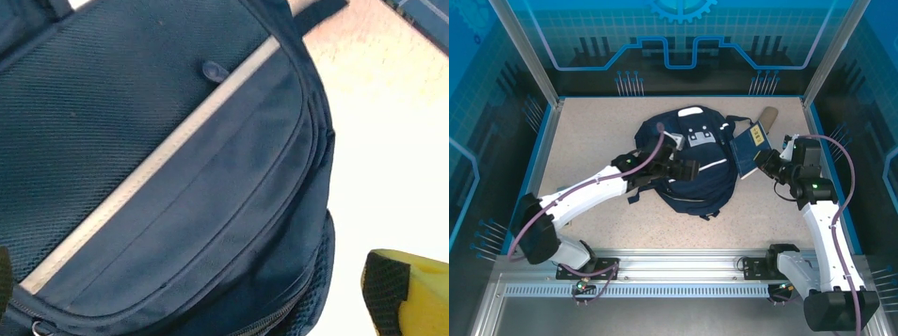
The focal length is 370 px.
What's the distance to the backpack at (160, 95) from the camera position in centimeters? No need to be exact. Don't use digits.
Twenty-four centimetres

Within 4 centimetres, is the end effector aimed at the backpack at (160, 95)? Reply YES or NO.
YES

